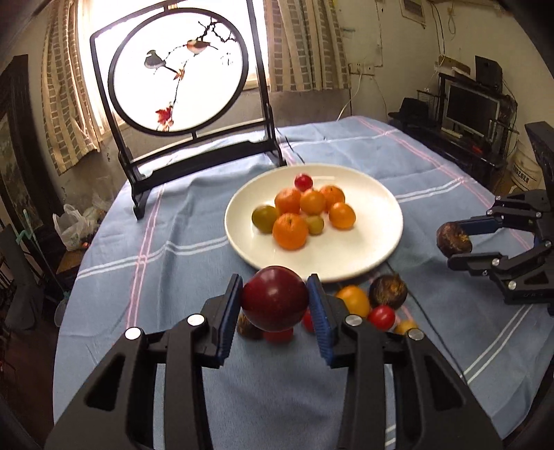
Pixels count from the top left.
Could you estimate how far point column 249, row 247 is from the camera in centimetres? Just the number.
27.2
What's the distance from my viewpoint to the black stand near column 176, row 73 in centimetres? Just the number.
31.0
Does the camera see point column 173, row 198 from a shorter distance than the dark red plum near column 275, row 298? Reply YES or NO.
NO
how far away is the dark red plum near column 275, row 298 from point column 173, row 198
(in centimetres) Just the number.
40.0
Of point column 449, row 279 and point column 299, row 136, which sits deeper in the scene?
point column 299, row 136
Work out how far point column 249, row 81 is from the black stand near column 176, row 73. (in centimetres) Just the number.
75.3
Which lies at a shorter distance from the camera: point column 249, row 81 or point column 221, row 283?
point column 221, row 283
